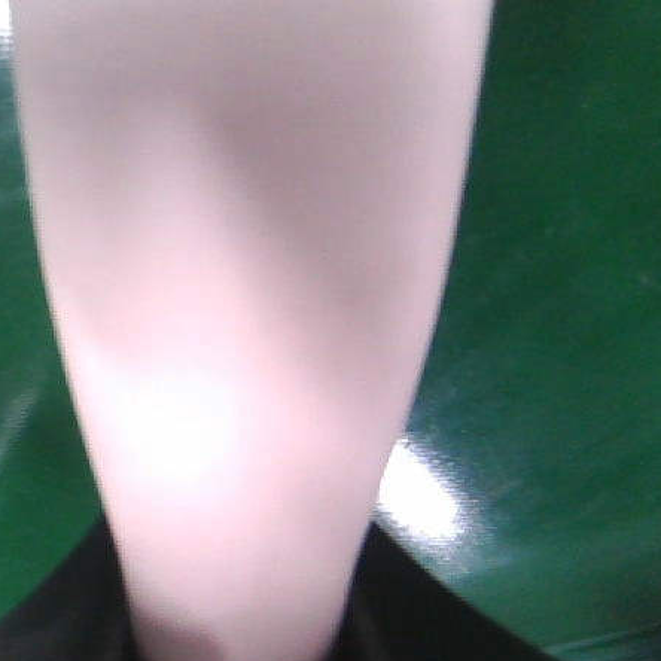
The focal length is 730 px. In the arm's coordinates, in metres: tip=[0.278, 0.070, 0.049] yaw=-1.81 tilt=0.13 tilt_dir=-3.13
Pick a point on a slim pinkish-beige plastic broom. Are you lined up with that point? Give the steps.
Slim pinkish-beige plastic broom: at (238, 298)
Where the gripper would land: (219, 385)
Offset right in the image: about -0.002 m
Offset up in the image: about 0.053 m
Image right, in the arm's axes = (cos(yaw), sin(yaw)) = (cos(-1.81), sin(-1.81)) = (-0.237, -0.972)
Image up, in the arm's axes = (-sin(yaw), cos(yaw)) = (0.972, -0.237)
Move = offset right * image right + offset up * image up = -0.002 * (-0.237, -0.972) + 0.053 * (0.972, -0.237) = (0.052, -0.011) m
Target = tip + move = (0.278, 0.070) + (0.052, -0.011) = (0.330, 0.059) m
Distance to move = sqrt(0.052^2 + (-0.011)^2) = 0.053 m
Lined up (within 0.02 m)? 0.053 >= 0.02, so no
